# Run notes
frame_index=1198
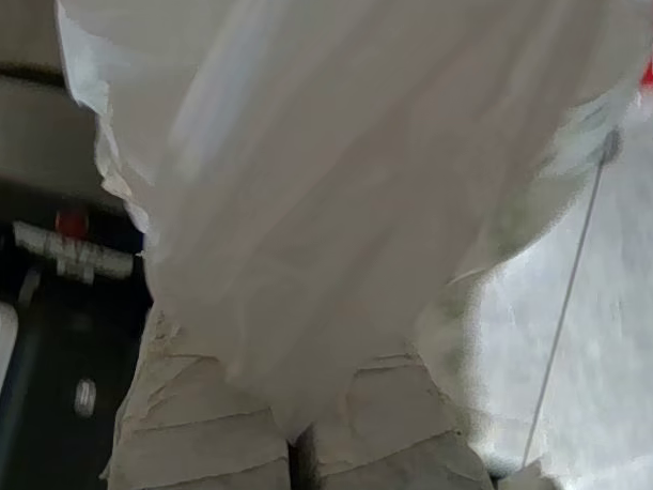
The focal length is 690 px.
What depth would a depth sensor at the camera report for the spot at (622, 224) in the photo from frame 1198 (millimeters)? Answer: 775
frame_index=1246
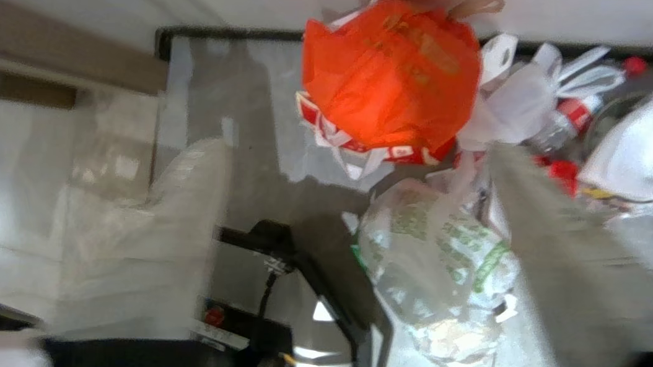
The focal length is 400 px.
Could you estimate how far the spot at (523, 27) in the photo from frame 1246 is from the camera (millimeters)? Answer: 639
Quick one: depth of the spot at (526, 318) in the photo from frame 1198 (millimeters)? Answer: 825
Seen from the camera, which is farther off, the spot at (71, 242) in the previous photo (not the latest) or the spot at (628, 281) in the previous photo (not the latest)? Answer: spot at (628, 281) in the previous photo (not the latest)
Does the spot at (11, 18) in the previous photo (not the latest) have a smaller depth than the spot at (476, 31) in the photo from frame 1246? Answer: No
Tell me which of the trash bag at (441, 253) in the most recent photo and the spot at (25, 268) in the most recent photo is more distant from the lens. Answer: spot at (25, 268) in the most recent photo
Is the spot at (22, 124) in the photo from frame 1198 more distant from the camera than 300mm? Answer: Yes
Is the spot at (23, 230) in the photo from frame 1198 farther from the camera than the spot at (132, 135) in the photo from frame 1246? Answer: No
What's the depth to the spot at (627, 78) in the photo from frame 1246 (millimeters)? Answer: 658
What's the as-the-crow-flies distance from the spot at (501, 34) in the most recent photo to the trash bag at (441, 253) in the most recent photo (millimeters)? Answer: 382
